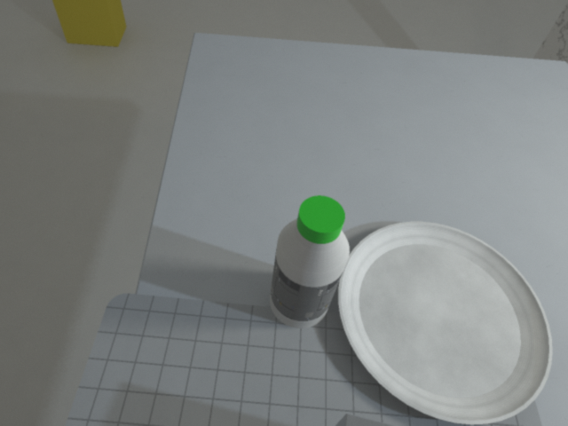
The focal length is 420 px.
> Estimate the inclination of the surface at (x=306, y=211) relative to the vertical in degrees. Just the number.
90
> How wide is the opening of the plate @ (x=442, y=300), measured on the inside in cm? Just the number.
17.8
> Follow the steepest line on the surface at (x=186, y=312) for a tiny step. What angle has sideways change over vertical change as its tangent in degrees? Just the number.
90
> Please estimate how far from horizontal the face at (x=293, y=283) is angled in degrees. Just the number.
90
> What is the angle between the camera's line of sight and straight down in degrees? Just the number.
38
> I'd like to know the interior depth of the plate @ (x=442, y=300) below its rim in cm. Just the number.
1.0
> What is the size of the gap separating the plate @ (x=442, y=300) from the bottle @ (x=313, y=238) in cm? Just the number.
0.6
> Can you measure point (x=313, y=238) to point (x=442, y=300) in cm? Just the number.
17.8
